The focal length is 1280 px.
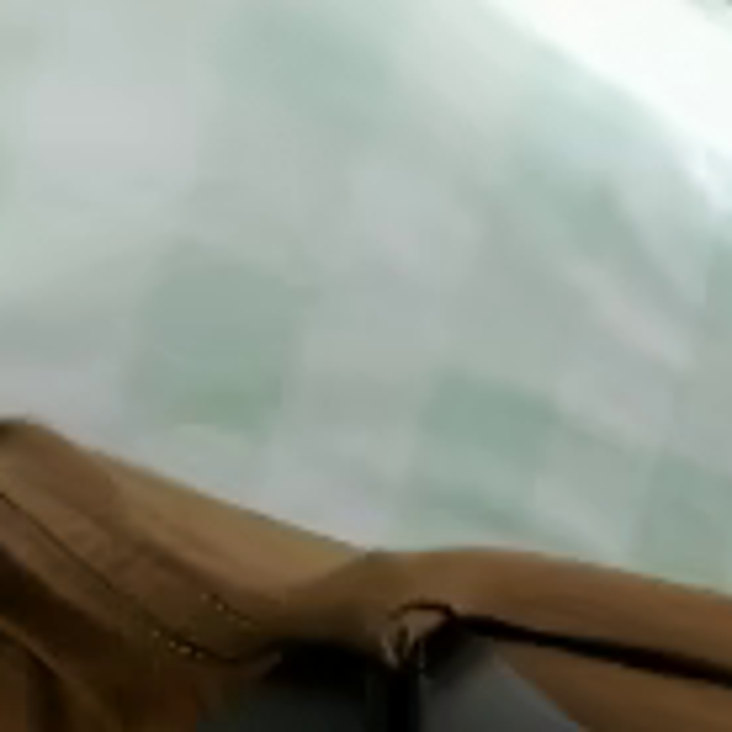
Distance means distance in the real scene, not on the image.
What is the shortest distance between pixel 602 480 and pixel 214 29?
155 mm

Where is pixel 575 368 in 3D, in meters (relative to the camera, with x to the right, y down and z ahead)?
(0.057, 0.001, 0.344)

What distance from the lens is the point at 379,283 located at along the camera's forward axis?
1.037 feet

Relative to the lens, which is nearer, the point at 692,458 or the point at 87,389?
the point at 87,389

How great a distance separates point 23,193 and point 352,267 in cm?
8.0

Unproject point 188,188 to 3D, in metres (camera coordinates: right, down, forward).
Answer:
(-0.040, -0.040, 0.293)

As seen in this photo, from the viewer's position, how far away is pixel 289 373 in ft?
0.997

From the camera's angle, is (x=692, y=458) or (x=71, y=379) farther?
(x=692, y=458)

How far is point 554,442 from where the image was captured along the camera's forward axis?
0.340m

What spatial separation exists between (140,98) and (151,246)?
33 millimetres

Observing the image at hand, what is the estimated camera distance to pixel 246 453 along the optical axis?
0.298m

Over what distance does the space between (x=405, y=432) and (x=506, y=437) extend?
0.031 metres

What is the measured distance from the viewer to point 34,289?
276 mm

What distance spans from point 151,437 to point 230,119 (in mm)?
76

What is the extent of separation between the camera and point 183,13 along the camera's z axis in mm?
295

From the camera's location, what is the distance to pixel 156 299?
0.946 feet

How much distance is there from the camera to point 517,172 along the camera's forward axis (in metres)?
0.337

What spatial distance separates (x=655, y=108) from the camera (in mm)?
361

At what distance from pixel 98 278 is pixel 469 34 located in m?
0.119

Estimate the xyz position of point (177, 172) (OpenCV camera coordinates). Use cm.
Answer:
(-4.2, -4.4, 29.2)
